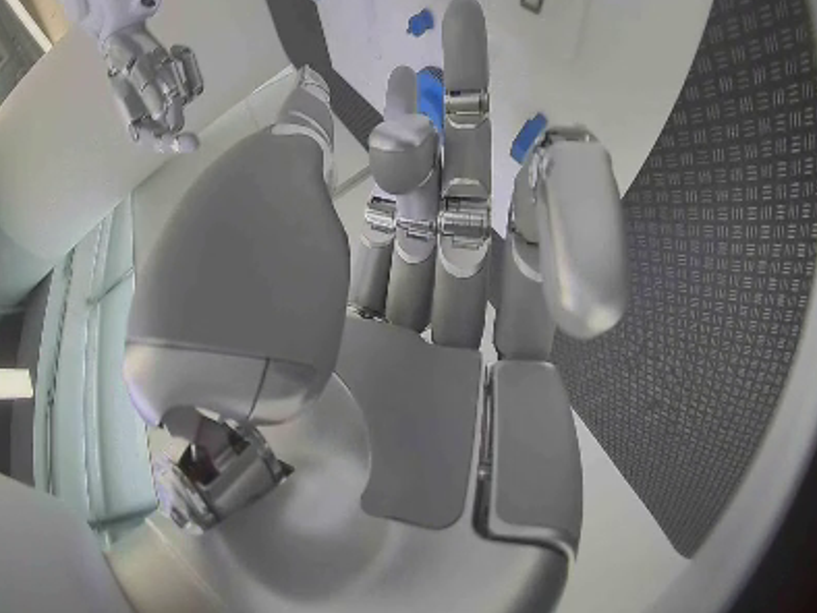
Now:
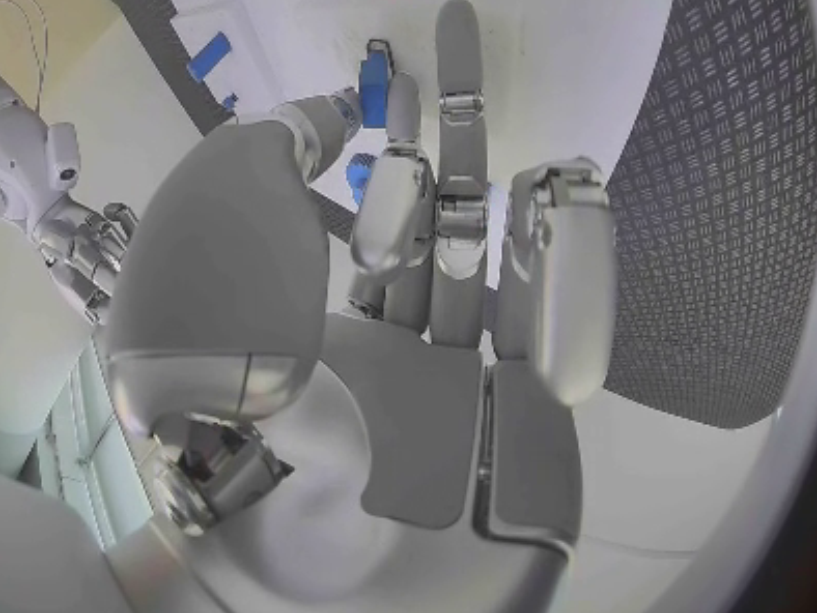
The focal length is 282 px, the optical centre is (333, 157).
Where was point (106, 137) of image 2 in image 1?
[185, 15]
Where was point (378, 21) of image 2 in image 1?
out of view
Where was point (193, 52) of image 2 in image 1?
out of view
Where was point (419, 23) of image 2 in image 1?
out of view
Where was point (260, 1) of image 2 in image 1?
out of view
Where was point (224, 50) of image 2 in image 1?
out of view
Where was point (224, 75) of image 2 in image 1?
out of view
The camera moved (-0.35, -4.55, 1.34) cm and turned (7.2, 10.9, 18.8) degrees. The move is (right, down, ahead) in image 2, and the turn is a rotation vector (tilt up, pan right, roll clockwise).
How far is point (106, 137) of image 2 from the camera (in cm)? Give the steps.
Match in image 1: (185, 15)
Lens distortion: too large to triangulate
Estimated depth ≈ 117.6 cm
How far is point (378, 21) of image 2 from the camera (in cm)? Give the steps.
Match in image 1: out of view, so can't triangulate
Estimated depth ≈ 12.0 cm
